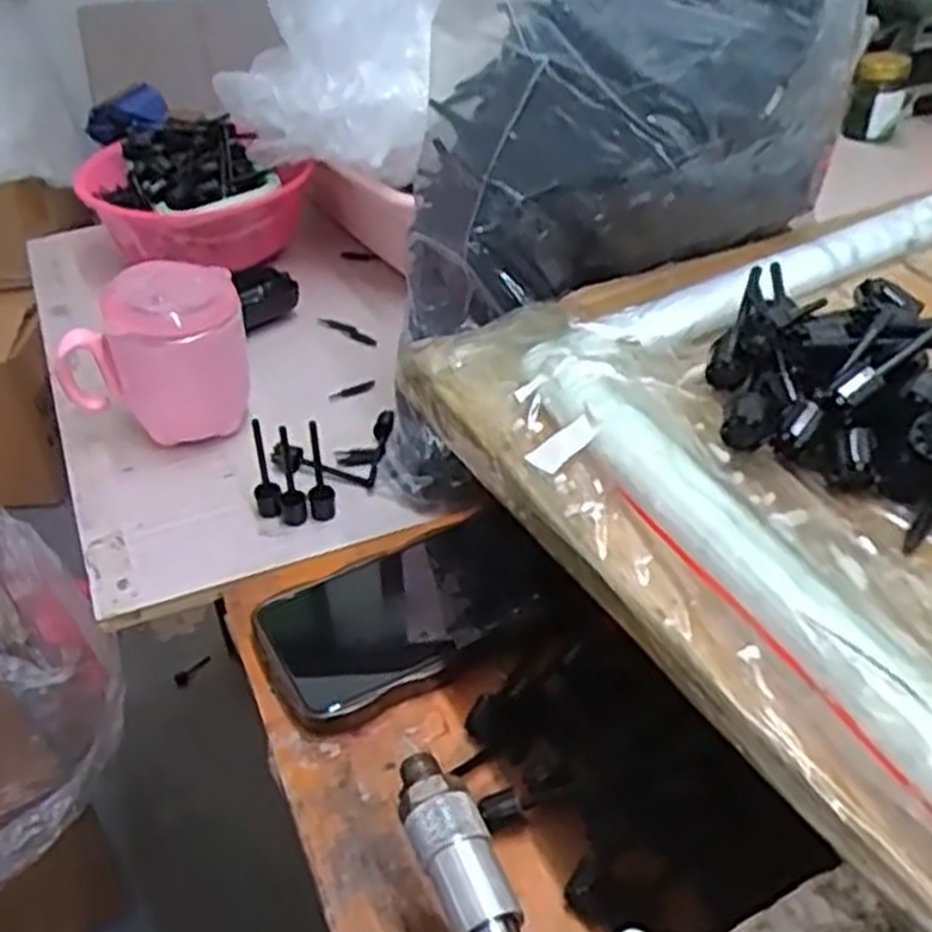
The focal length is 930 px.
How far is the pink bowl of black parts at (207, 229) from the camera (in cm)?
73.4
